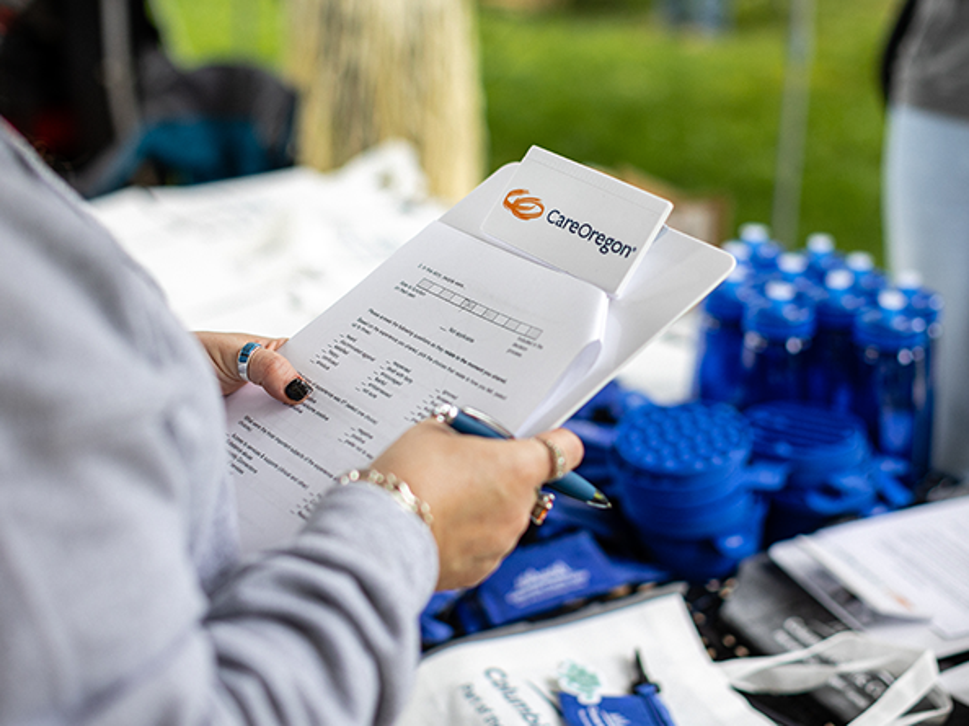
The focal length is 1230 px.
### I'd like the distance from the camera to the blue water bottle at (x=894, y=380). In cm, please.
121.0 centimeters or so.

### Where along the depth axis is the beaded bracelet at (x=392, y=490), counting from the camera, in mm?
Looks like 679 millimeters.

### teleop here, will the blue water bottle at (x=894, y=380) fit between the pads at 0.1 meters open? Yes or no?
Yes

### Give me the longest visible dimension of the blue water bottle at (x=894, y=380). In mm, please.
Somewhere around 192 millimeters.

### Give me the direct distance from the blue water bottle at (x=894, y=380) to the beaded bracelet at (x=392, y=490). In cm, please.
It comes to 70.2 centimeters.

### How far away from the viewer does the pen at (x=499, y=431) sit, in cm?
I'd say 73.0 centimeters.

